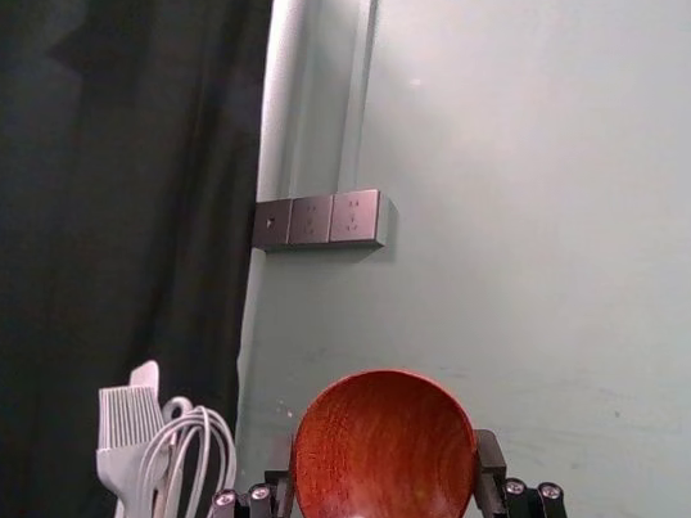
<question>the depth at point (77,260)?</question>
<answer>78.1 cm, roughly.</answer>
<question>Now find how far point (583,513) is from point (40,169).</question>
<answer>That's roughly 88.3 cm.</answer>
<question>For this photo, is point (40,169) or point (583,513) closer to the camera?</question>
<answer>It's point (583,513).</answer>
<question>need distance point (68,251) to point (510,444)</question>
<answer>It's about 70.3 cm.</answer>
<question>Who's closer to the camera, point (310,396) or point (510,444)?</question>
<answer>Point (510,444).</answer>
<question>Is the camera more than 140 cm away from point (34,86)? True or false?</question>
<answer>False</answer>
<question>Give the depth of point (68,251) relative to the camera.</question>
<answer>Maybe 77.2 cm.</answer>
